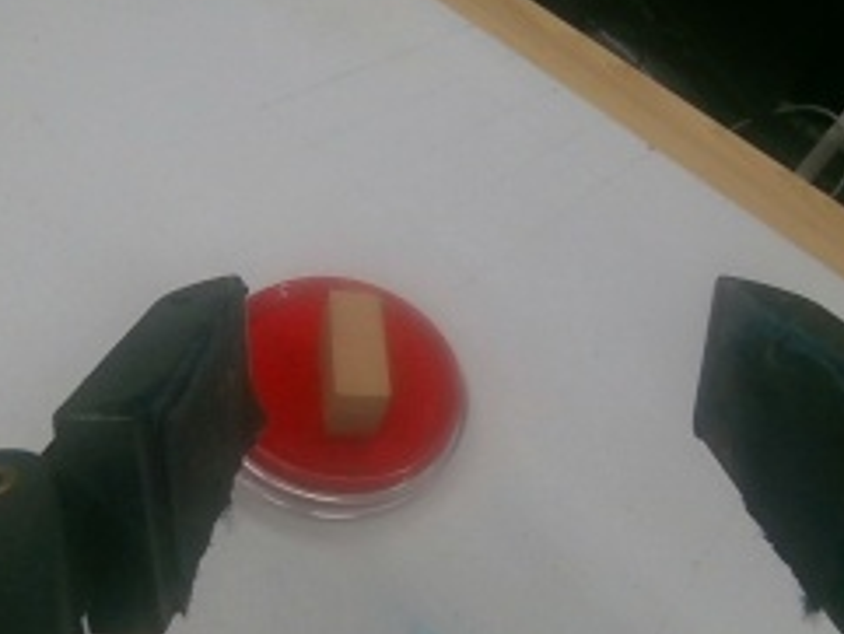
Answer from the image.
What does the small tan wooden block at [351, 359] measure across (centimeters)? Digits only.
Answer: 1.5
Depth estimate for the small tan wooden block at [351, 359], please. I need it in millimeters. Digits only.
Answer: 205
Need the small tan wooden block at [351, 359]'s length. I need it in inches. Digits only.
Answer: 1.5
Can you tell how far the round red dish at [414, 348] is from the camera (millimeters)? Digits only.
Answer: 240
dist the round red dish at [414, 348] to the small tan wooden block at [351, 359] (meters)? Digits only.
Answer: 0.039
